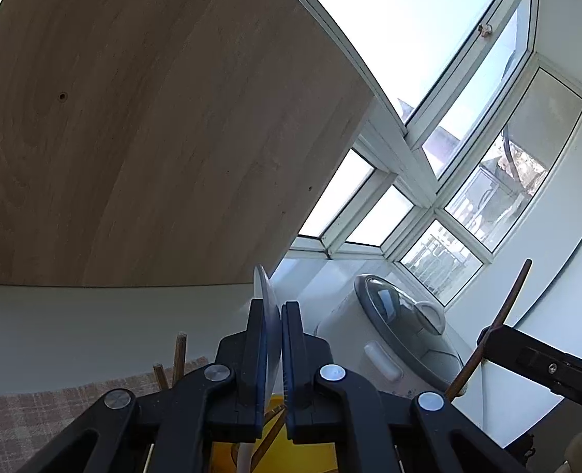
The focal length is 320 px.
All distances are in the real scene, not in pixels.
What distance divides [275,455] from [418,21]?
0.86 meters

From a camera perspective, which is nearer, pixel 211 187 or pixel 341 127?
pixel 211 187

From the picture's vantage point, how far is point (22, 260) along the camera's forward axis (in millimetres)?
237

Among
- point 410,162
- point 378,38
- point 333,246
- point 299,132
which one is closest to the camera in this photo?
point 299,132

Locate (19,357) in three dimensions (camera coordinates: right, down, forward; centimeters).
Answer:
(-24.3, 11.2, 19.6)

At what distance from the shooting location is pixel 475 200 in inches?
57.90

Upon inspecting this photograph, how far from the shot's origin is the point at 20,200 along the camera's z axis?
0.686ft

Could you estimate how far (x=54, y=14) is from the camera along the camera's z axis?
0.472 ft

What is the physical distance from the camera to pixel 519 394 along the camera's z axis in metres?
0.90

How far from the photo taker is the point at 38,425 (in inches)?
6.38

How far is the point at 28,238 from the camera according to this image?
0.23 m

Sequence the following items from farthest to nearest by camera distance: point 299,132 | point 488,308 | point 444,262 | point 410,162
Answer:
point 444,262
point 488,308
point 410,162
point 299,132

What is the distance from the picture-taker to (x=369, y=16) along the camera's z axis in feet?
1.67

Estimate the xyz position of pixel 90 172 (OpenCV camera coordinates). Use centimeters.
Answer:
(-18.6, -6.0, 25.2)

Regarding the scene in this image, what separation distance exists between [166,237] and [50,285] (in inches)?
6.22

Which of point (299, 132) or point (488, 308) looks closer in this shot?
point (299, 132)

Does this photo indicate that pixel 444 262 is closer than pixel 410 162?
No

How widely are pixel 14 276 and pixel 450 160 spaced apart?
1655 mm

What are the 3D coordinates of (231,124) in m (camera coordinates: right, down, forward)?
(-0.067, -0.127, 0.344)

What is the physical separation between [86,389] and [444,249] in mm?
1665

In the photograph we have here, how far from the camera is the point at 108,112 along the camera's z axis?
9.13 inches

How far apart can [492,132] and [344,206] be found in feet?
3.49

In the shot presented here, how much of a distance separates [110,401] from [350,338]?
1.335 feet
